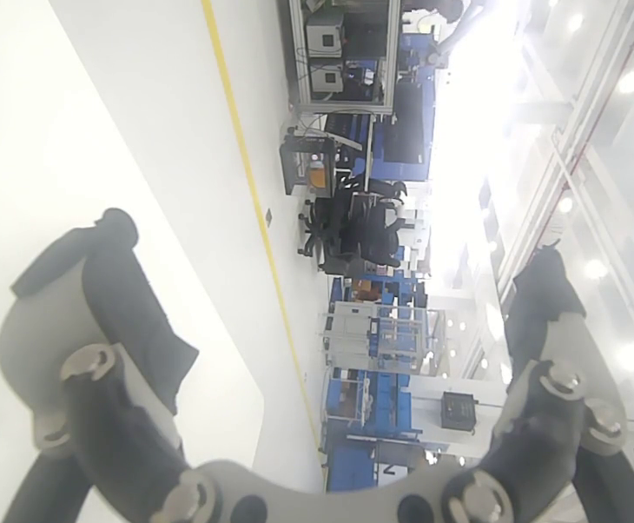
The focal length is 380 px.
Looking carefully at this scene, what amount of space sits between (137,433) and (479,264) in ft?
24.032

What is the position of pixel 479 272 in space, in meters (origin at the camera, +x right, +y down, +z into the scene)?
(2.963, 0.171, 6.775)

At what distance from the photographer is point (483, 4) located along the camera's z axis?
2986mm

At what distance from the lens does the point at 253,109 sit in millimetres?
2580

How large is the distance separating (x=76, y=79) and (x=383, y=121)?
3604 millimetres

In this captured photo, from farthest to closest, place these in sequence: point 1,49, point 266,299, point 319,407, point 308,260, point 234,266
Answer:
point 319,407 → point 308,260 → point 266,299 → point 234,266 → point 1,49

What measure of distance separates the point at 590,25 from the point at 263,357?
653.2cm

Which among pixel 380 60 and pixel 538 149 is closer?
pixel 380 60

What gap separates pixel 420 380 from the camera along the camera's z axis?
20.783 ft

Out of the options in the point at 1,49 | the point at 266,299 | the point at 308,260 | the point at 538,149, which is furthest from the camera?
the point at 538,149

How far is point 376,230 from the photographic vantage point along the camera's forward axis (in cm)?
435.7

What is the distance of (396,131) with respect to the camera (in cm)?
356.2

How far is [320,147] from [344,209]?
80.1cm

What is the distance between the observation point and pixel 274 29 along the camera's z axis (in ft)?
9.352

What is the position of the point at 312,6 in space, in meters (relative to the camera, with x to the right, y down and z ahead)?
(-0.022, -1.997, 2.917)

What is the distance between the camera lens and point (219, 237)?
228.6cm

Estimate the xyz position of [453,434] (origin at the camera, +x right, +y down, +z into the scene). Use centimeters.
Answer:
(214.2, 263.5, 598.4)

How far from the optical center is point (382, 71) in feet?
11.250

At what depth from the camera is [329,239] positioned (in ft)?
14.014

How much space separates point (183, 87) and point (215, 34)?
449 millimetres

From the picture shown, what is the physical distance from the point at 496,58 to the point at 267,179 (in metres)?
5.018

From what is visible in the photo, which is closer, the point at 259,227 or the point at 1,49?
the point at 1,49
